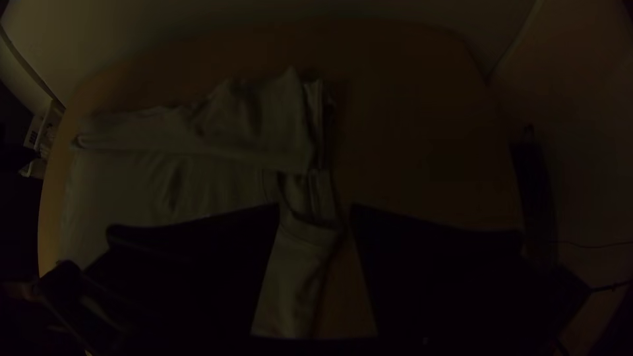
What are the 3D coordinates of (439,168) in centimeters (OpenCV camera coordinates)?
(16.3, 2.4, 26.6)

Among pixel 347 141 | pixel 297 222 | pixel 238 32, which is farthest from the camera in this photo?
pixel 238 32

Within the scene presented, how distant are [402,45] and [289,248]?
14.91 inches

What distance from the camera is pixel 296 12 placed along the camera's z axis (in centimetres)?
41.3

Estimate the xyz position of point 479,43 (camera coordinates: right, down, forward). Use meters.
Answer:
(0.448, -0.293, 0.445)

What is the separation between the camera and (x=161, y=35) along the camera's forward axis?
41.8cm

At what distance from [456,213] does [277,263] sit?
226 millimetres

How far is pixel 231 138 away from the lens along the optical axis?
0.966 ft

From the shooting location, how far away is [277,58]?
360mm

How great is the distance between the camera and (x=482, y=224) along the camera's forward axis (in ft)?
0.75

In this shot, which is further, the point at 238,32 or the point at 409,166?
the point at 238,32

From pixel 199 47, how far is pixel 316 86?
29.9cm

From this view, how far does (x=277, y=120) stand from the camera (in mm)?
297

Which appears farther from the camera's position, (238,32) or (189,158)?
(238,32)

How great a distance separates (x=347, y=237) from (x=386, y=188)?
0.07 meters

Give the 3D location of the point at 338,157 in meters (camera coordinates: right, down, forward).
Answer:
(0.029, 0.009, 0.280)

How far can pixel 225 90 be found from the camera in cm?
31.4

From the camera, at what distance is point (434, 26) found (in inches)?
15.40

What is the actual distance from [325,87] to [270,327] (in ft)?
1.04

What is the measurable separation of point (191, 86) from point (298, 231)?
12.09 inches

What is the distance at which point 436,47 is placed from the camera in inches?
14.17

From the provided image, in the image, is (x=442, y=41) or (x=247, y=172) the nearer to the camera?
(x=247, y=172)

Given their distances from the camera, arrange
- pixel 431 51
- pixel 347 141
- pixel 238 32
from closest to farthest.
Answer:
pixel 347 141, pixel 431 51, pixel 238 32
